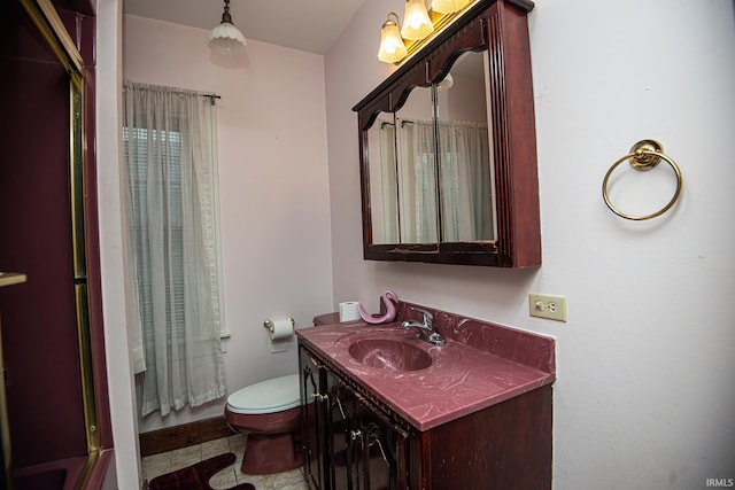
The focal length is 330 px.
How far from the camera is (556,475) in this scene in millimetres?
1062

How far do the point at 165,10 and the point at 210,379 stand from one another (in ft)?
7.73

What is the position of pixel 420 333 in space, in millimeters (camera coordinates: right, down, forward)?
(244, 404, 1500)

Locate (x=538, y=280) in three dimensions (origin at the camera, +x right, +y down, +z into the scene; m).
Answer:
(0.58, 0.12, 1.11)

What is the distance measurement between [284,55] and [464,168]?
194 cm

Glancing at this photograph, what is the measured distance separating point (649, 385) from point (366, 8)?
2265mm

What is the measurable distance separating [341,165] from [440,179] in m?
1.20

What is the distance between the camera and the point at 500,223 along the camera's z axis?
3.49 ft

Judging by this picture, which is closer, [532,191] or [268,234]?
[532,191]

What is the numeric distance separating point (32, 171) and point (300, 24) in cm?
184

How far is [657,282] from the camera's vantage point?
2.69ft

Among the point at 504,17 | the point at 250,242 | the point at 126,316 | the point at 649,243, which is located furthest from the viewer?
the point at 250,242

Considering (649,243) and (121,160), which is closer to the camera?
(649,243)

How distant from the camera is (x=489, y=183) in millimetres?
1130

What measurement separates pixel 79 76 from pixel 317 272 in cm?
176

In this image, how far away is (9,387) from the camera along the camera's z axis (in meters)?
0.83

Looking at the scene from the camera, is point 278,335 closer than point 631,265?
No

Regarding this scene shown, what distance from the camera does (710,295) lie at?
2.44 ft

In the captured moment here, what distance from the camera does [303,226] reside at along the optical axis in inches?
99.3

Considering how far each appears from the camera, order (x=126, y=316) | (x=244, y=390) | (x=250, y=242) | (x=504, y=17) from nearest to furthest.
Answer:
(x=504, y=17) → (x=126, y=316) → (x=244, y=390) → (x=250, y=242)

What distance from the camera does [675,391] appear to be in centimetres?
80

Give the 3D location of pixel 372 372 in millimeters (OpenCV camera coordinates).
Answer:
(17, 431, 1108)

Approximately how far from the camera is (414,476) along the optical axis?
833 mm
